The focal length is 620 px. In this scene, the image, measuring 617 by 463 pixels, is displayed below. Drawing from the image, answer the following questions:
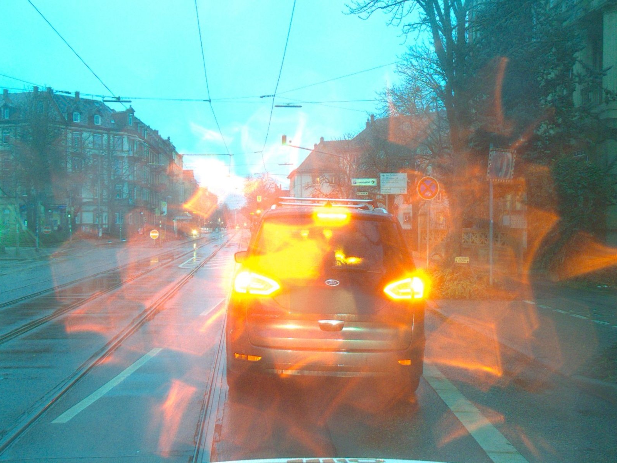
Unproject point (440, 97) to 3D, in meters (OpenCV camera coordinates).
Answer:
(3.51, -3.40, 16.55)

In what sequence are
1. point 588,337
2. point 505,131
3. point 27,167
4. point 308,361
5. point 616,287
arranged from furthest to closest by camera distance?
point 27,167 > point 505,131 > point 616,287 > point 588,337 > point 308,361

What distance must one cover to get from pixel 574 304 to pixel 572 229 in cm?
438

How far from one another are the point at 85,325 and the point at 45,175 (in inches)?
1970

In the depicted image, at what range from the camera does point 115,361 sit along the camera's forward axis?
7.21 meters

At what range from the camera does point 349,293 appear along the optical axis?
5192 millimetres

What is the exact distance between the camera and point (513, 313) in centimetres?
1196

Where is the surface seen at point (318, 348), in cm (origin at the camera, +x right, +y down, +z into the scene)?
(8, 91, 509)

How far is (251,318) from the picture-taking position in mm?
5227

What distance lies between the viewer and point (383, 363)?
5.10 metres

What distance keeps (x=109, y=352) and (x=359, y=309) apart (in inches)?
153

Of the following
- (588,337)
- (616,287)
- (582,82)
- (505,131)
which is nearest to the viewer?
(588,337)

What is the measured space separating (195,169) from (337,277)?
141 feet

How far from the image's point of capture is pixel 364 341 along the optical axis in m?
5.10

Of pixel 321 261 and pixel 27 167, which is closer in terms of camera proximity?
pixel 321 261

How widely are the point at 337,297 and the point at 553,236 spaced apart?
1321 cm

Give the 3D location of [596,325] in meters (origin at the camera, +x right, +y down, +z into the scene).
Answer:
(4.66, 1.44, 10.12)

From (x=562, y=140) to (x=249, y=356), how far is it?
765 inches

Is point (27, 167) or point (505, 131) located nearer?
point (505, 131)

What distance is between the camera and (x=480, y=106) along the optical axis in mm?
18086

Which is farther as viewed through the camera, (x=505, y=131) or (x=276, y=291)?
(x=505, y=131)

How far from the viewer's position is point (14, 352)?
25.7ft

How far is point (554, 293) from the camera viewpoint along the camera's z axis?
14351 mm
